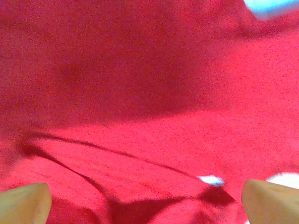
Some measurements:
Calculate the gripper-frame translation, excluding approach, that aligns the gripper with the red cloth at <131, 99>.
0.4 in left / 0.9 in up

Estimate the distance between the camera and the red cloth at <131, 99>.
5.6 in

